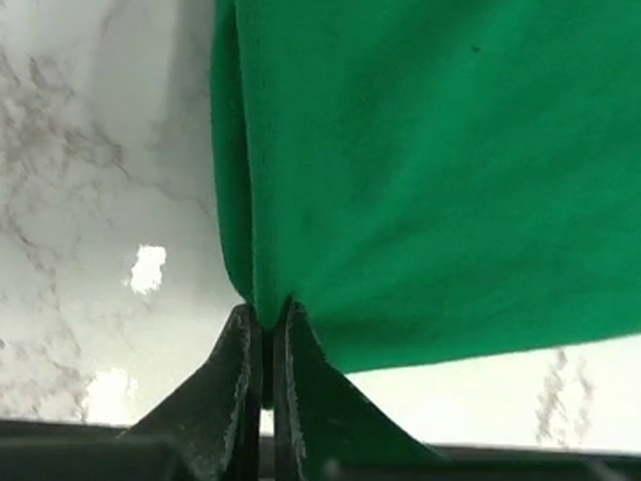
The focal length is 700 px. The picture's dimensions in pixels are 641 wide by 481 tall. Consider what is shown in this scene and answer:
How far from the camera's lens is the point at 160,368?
173mm

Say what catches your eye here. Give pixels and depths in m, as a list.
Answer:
- cloth (515, 73): 0.155 m

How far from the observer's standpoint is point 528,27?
0.494 ft

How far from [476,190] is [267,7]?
0.066 meters

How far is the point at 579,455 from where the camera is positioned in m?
0.264

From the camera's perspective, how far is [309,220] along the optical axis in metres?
0.147

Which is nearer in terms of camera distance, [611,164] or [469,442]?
[611,164]

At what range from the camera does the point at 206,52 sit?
5.51 inches

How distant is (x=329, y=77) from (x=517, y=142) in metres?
0.051

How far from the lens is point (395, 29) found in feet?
0.464

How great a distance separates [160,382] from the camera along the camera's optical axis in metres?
0.175

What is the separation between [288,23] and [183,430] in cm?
8.4

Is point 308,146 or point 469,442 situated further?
point 469,442

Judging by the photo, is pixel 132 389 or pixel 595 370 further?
pixel 595 370

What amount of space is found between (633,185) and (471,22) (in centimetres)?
6.9

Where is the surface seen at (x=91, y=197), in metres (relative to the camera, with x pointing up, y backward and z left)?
(0.009, -0.145, 0.049)

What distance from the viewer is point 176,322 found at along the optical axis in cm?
16.8

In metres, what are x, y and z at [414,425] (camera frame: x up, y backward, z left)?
(-0.058, -0.220, -0.029)
